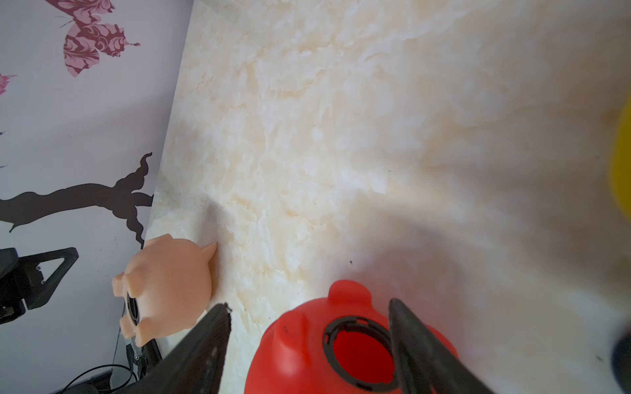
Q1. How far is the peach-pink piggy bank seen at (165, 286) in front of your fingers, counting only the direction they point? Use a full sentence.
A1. Along where the gripper points, the separation between its tips and the peach-pink piggy bank seen at (165, 286) is 12.2 centimetres.

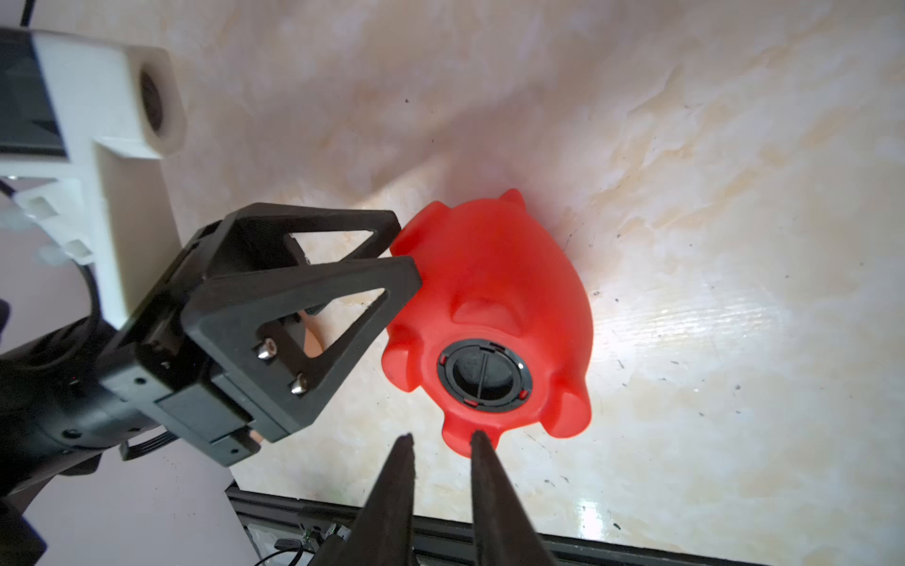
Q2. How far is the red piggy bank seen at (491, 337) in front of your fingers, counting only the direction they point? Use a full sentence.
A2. Along where the gripper points, the separation between its tips and the red piggy bank seen at (491, 337) is 4.6 centimetres.

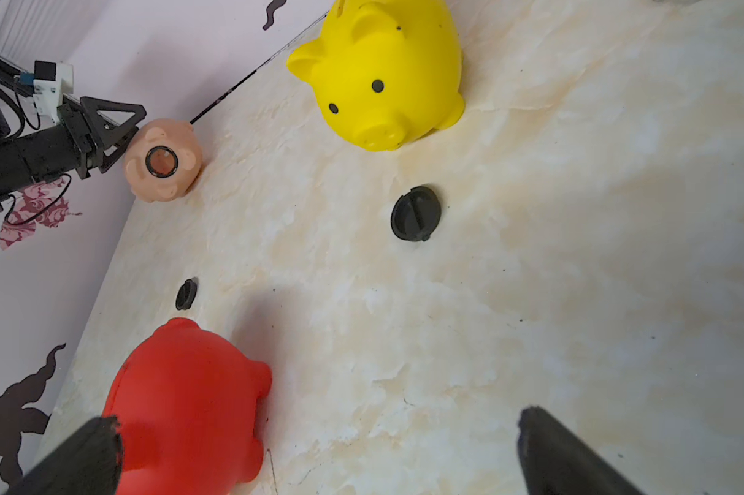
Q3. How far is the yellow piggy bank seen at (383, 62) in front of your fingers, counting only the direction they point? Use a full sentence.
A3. Along where the gripper points, the separation between its tips and the yellow piggy bank seen at (383, 62) is 19.4 centimetres.

